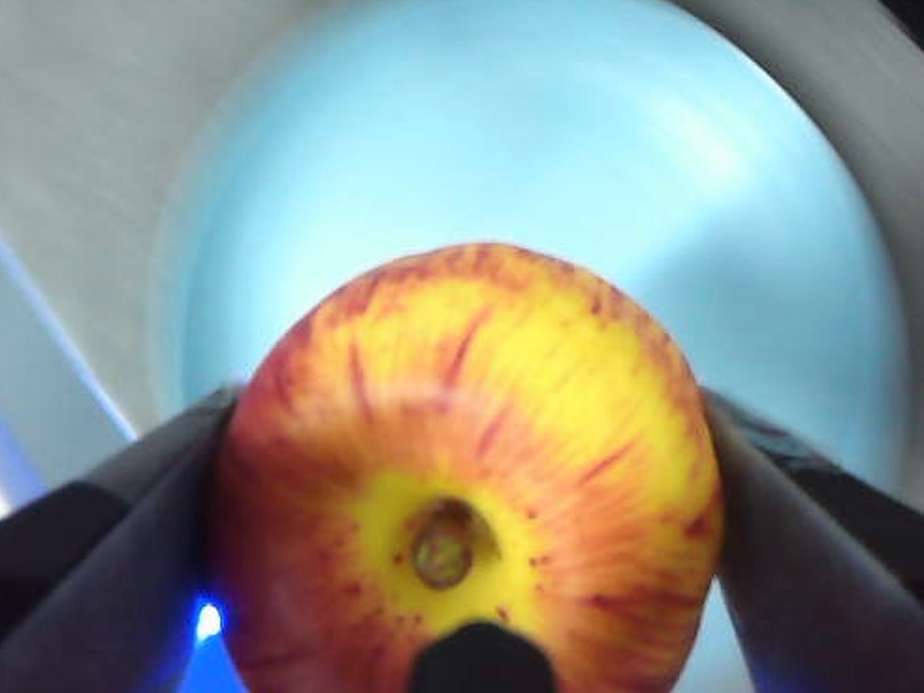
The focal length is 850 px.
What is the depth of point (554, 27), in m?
0.250
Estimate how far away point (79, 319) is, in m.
0.282
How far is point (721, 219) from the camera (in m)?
0.240
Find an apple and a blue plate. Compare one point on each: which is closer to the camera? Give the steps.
Apple: pixel (473, 441), depth ≈ 9.7 cm
Blue plate: pixel (539, 106), depth ≈ 25.6 cm
Comparison: 9.7 < 25.6
Answer: apple
